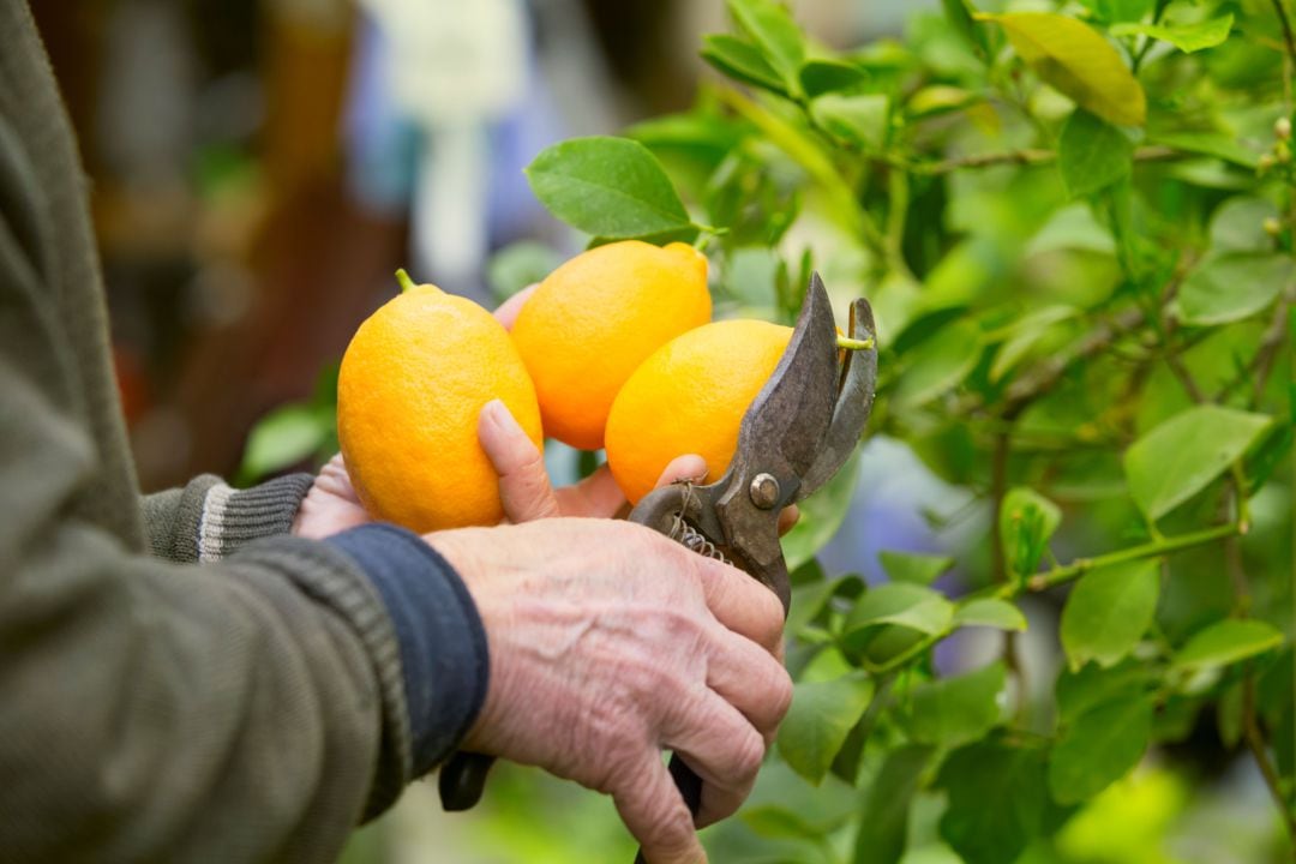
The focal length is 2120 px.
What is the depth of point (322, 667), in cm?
59.3
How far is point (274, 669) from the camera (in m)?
0.586
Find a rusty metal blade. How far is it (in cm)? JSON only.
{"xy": [849, 403], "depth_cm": 68.3}
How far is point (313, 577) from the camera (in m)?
0.608
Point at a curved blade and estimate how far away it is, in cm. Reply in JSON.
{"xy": [795, 395], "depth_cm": 66.6}
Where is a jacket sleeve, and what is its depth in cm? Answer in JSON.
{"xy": [220, 516], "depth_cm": 76.6}
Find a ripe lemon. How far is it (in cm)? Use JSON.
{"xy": [427, 409], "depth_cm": 66.9}
